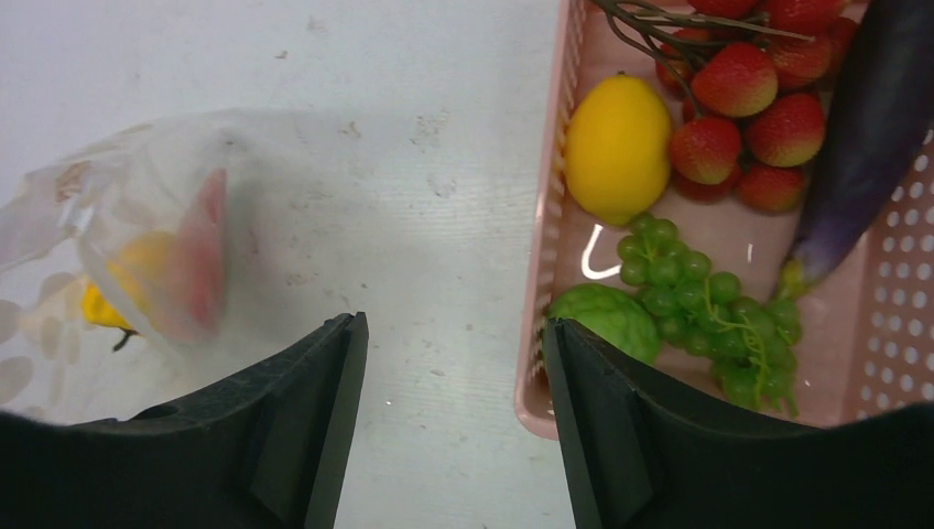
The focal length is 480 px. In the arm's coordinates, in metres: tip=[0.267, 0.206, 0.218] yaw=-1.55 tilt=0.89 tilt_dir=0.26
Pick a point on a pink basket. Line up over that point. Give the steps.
Pink basket: at (864, 349)
Where the gripper would land: (538, 282)
Error right in the picture ≈ 0.202 m
Error up in the picture ≈ -0.037 m
Picture right, in the arm's axes = (cos(yaw), sin(yaw)) = (cos(-1.55), sin(-1.55)) = (0.021, -1.000)
Picture up, in the arm's axes = (-sin(yaw), cos(yaw)) = (1.000, 0.021)
Move = error right × picture right + error up × picture up = 0.202 × (0.021, -1.000) + (-0.037) × (1.000, 0.021) = (-0.033, -0.203) m
New position = tip + move = (0.267, 0.206) + (-0.033, -0.203) = (0.234, 0.003) m
Length of the move = √((-0.033)² + (-0.203)²) = 0.206 m
Lined up to begin with (within 0.02 m)? 0.206 ≥ 0.02, so no
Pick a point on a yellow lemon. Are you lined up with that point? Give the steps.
Yellow lemon: at (617, 165)
Where the gripper would land: (538, 282)
Error right in the picture ≈ 0.054 m
Error up in the picture ≈ 0.073 m
Picture right, in the arm's axes = (cos(yaw), sin(yaw)) = (cos(-1.55), sin(-1.55)) = (0.021, -1.000)
Picture up, in the arm's axes = (-sin(yaw), cos(yaw)) = (1.000, 0.021)
Move = error right × picture right + error up × picture up = 0.054 × (0.021, -1.000) + 0.073 × (1.000, 0.021) = (0.074, -0.052) m
New position = tip + move = (0.267, 0.206) + (0.074, -0.052) = (0.341, 0.154) m
Length of the move = √(0.074² + (-0.052)²) = 0.090 m
Lined up (within 0.02 m)? 0.090 ≥ 0.02, so no
